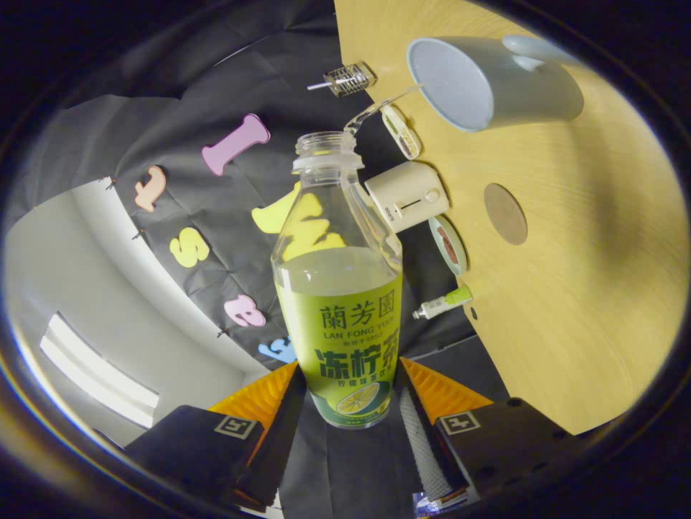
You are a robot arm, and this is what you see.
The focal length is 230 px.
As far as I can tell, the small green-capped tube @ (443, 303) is 0.666 m from the camera.
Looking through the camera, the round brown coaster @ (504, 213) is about 0.287 m away.
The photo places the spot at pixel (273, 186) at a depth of 0.778 m.
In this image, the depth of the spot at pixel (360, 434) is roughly 0.814 m.
